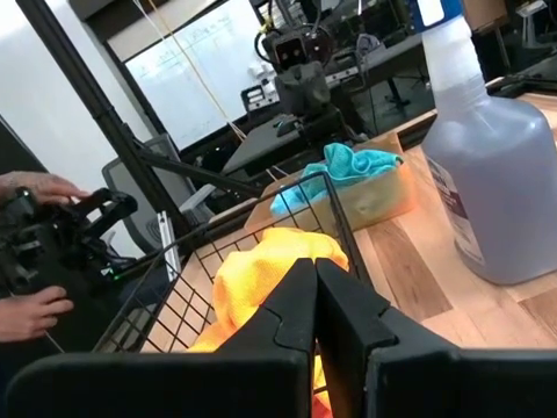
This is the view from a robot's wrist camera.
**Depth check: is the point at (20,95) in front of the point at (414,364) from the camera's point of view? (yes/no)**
no

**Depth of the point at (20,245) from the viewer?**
68.8 cm

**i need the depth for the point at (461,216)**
31.5 cm

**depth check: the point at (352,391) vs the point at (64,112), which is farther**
the point at (64,112)

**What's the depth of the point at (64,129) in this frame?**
289.8 cm

